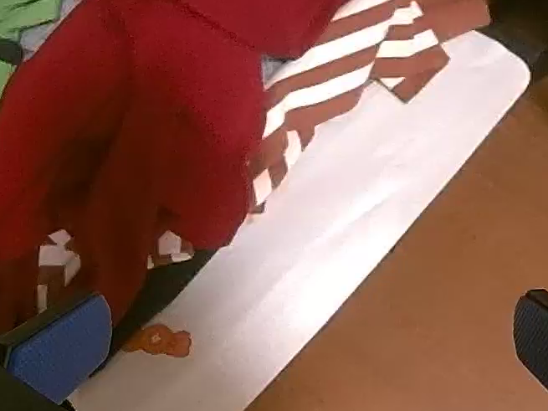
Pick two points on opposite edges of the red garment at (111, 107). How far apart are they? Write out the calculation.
True size ~ 19.4 cm
Opposite edges: (22, 65), (250, 174)
Size in pixels = sqrt((250 - 22)**2 + (174 - 65)**2) = 253 px
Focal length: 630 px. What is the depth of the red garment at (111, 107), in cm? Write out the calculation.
Depth = focal length * true size / size in pixels = 630 * 19.4 / 253 = 48.3 cm
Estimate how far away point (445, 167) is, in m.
0.535
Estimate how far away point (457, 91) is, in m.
0.571
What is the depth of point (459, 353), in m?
0.922
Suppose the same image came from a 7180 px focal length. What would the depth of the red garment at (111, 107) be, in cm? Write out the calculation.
Depth = focal length * true size / size in pixels = 7180 * 19.4 / 253 = 550.6 cm
